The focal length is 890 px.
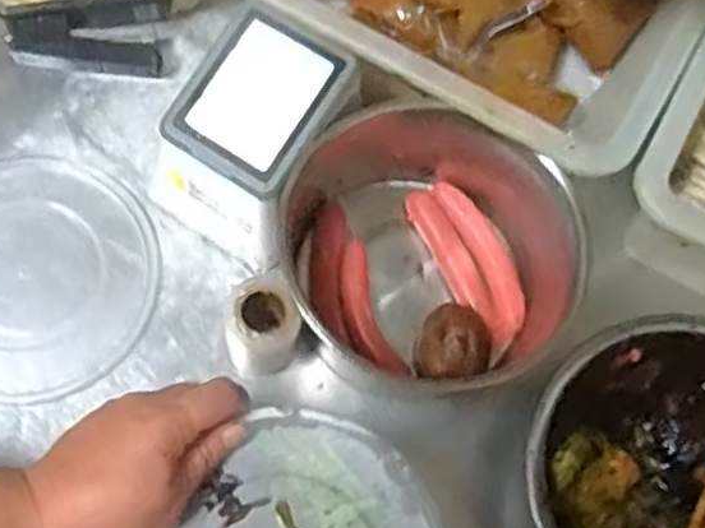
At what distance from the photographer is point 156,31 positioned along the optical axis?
632 millimetres

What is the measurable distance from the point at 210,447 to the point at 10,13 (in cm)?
34.7

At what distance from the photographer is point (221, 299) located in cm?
57.6

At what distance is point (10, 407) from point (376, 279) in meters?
0.251

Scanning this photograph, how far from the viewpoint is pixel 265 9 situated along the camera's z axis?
0.533 metres

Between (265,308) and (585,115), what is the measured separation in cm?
29.1

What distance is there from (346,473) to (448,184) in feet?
0.730

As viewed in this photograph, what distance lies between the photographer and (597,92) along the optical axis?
651 millimetres

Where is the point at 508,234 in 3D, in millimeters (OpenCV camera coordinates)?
(102, -21, 609)

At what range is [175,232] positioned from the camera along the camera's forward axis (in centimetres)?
59.0

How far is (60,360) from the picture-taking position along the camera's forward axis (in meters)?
0.556

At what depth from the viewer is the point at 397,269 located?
0.606 m

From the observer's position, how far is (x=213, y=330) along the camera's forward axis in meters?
0.572

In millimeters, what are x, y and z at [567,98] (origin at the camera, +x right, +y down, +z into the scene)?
(147, -117, 635)

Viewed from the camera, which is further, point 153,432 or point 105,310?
point 105,310

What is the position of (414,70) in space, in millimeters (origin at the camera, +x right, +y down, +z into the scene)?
(35, -117, 537)

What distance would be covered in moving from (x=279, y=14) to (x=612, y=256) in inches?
11.05

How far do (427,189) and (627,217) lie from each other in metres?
0.134

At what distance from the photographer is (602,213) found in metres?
0.615
